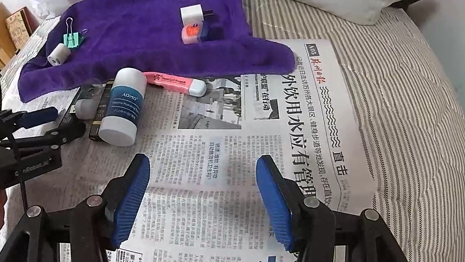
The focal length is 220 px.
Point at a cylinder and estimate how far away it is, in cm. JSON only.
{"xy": [119, 126], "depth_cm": 18.1}
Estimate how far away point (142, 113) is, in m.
0.224
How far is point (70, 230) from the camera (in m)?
0.055
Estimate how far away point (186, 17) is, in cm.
27.1
